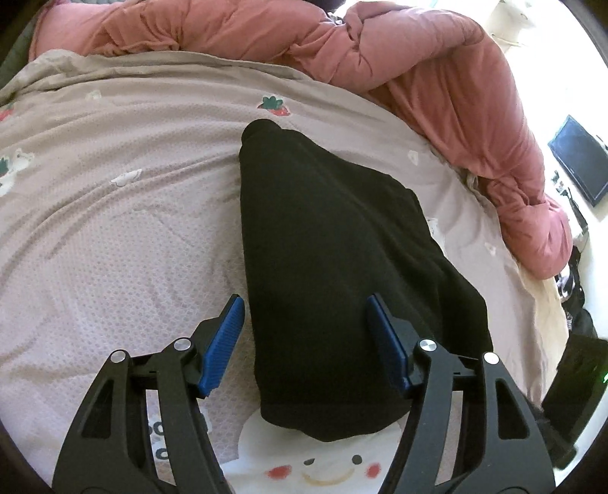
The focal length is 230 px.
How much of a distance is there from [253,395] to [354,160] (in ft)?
0.970

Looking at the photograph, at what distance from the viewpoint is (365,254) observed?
14.2cm

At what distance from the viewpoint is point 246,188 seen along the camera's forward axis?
0.547 feet

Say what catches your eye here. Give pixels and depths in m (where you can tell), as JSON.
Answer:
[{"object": "folded black garment", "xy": [323, 247], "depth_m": 0.136}, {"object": "dark screen", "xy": [580, 160]}, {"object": "pale pink bed sheet", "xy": [114, 228], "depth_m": 0.140}, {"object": "pink puffy duvet", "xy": [418, 68]}]

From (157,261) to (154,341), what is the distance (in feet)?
0.188

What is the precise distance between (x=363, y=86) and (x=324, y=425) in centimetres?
52.2

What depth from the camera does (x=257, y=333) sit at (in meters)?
0.116

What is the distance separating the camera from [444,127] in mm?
432

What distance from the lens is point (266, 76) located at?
34.1cm

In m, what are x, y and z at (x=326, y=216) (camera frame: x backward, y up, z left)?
(-0.152, 0.018, -0.015)

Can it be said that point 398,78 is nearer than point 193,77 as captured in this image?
No

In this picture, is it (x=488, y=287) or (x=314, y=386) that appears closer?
(x=314, y=386)

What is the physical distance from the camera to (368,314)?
0.113 meters

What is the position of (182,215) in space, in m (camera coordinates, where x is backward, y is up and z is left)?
(-0.173, 0.023, 0.098)

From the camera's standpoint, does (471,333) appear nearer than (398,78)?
Yes

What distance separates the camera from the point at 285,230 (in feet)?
0.462

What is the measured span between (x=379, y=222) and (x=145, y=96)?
1.156 feet

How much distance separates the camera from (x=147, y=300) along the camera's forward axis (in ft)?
0.409
